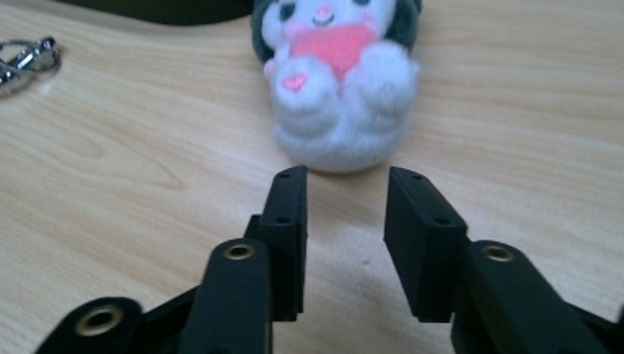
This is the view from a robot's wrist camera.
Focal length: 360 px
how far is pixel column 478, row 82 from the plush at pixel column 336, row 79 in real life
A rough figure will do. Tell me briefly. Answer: Best guess: 10 cm.
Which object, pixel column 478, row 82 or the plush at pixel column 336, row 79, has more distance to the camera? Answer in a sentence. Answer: It's pixel column 478, row 82.
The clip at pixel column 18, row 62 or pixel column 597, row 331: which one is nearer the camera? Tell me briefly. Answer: Looks like pixel column 597, row 331.
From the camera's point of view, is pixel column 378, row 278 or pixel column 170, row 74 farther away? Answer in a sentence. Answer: The more distant is pixel column 170, row 74.
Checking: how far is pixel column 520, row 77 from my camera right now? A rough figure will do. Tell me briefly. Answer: 17 cm.
